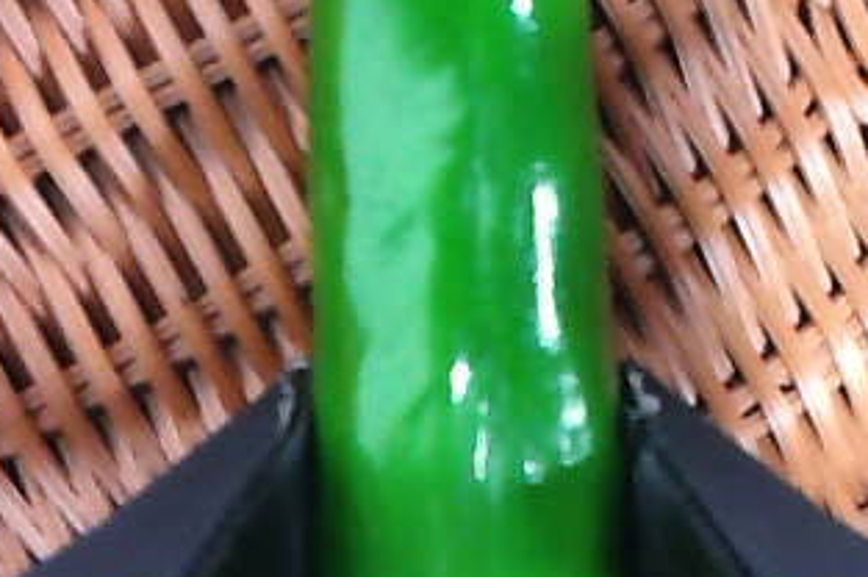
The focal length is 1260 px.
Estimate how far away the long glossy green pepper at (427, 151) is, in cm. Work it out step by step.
Actual size ~ 2.5 cm
Endpoints: (313, 156), (598, 146)
Apparent size = sqrt((598 - 313)**2 + (156 - 146)**2) = 285 px
Distance from the camera = focal length * actual size / apparent size = 1260 * 2.5 / 285 = 11.1 cm
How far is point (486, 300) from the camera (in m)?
0.10
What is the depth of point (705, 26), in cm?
14.6
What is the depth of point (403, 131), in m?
0.10
